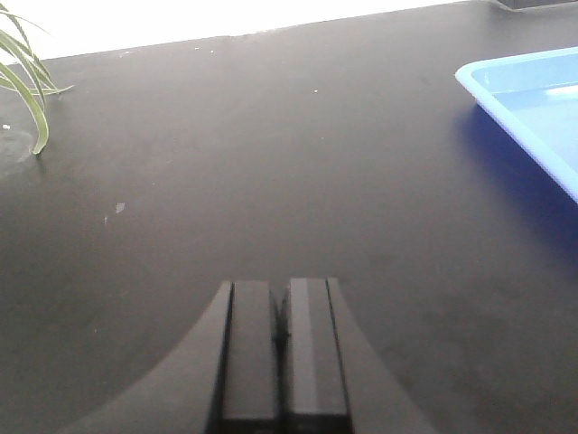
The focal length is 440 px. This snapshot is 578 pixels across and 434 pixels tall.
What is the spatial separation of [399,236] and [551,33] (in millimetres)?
455

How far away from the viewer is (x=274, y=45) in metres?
0.696

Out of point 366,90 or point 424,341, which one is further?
point 366,90

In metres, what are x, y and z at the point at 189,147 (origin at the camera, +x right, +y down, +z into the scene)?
(-0.096, -0.053, 0.465)

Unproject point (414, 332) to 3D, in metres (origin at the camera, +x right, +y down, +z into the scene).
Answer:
(0.075, 0.075, 0.251)

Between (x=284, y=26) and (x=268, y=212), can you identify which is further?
(x=284, y=26)

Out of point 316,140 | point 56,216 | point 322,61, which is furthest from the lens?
point 322,61

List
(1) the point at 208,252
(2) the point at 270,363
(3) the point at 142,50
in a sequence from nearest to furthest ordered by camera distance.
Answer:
(2) the point at 270,363
(1) the point at 208,252
(3) the point at 142,50

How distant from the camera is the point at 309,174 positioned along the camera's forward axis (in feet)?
1.294

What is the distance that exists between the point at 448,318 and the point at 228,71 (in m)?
0.482

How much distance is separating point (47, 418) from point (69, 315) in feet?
0.238

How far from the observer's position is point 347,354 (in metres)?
0.084

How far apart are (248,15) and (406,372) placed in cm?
67.7

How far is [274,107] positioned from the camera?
51.8cm

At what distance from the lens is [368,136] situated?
43.1 centimetres

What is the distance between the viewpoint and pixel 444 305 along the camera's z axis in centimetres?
26.2

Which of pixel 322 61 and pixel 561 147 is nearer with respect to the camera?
pixel 561 147

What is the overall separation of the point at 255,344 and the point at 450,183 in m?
0.303

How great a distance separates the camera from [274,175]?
1.311 ft

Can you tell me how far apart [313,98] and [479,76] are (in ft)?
0.578

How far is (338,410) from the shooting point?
0.071m

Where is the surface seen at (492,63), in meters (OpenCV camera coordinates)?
(0.214, -0.137, 0.453)

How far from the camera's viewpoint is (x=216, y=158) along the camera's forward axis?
1.441ft
